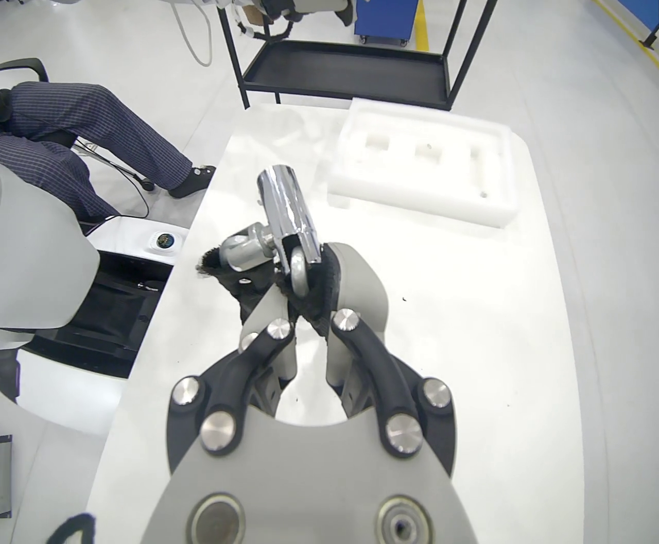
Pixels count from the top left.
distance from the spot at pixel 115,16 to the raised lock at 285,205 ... 373.2 centimeters
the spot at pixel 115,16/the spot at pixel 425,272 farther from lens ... the spot at pixel 115,16
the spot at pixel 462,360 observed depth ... 31.7 centimeters
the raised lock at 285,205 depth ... 10.2 centimeters
